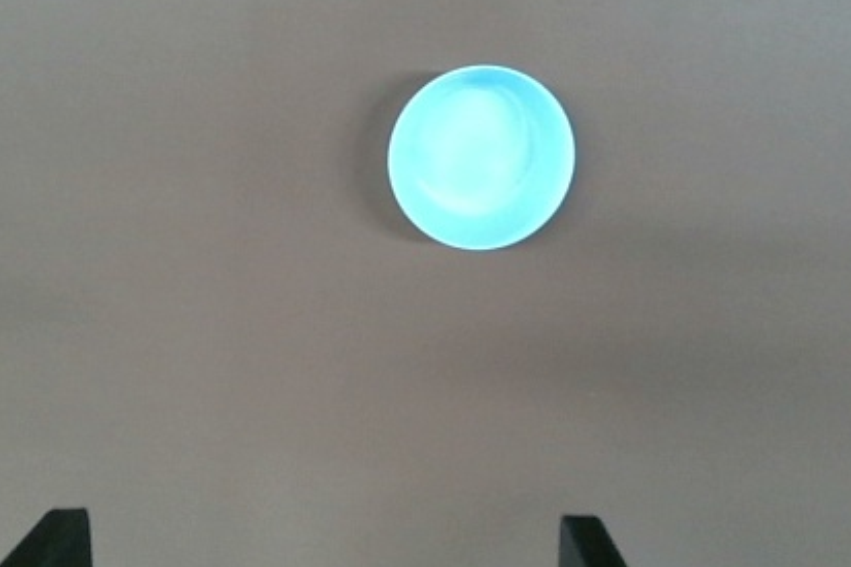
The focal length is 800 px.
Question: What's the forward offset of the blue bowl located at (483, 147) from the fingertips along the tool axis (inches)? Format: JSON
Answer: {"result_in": 15.8}

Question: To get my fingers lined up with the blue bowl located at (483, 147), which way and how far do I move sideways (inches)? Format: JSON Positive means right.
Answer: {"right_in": 3.3}

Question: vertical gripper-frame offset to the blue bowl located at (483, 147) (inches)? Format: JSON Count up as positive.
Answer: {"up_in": 3.1}

